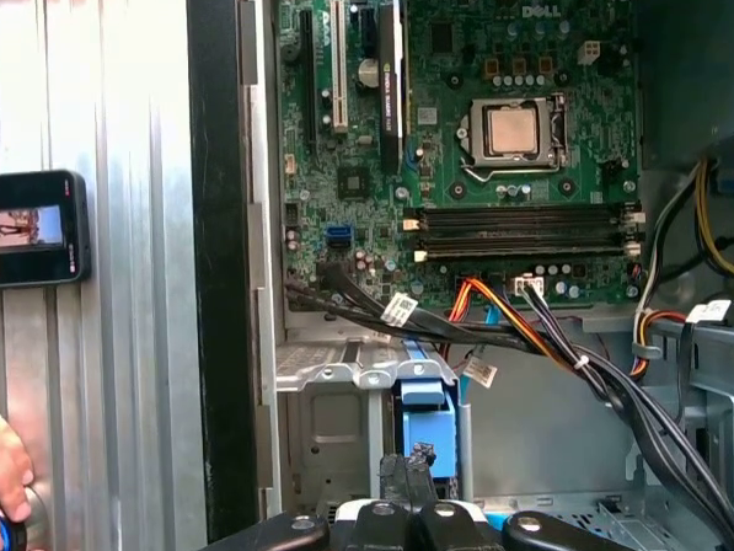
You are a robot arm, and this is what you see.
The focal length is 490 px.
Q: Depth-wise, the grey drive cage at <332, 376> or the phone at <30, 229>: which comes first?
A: It's the grey drive cage.
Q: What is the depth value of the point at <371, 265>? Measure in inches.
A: That's 13 in.
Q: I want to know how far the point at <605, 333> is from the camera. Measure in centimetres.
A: 34 cm.
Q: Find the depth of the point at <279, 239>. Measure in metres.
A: I'd say 0.32 m.
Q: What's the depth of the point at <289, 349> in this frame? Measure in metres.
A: 0.30 m from the camera.
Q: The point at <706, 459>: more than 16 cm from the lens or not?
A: Yes.
